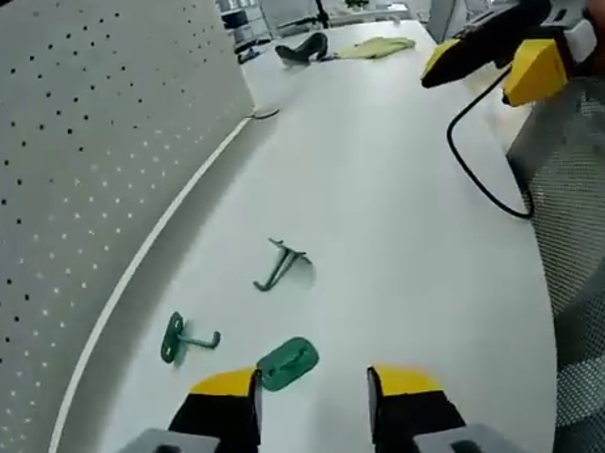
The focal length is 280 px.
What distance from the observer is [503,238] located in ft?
0.62

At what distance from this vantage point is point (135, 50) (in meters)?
0.25

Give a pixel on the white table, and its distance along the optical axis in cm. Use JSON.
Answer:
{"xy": [407, 207], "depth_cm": 24.3}

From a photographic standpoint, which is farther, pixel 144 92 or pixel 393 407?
pixel 144 92

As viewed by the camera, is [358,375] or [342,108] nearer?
[358,375]

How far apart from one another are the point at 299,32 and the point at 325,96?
1.82 meters

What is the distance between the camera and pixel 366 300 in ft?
0.63

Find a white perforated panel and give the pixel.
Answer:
(42, 181)

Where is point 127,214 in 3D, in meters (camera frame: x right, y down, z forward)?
(-0.210, -0.017, 0.286)

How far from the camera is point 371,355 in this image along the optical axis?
0.16 meters

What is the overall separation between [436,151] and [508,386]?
260mm

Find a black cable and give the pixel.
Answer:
(474, 180)

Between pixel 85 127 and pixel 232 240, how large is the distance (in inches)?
8.40

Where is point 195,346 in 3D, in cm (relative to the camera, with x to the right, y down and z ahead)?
(-8.9, 9.8, 20.2)

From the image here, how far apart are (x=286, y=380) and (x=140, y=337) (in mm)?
159

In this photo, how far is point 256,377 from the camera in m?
0.10

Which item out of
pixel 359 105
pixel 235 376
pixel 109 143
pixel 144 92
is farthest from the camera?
pixel 359 105

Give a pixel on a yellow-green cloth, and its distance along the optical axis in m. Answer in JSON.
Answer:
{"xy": [379, 46], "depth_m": 0.709}

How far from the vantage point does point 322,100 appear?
485 millimetres

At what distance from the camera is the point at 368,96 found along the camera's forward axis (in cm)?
45.1

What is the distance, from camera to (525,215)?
0.624 feet
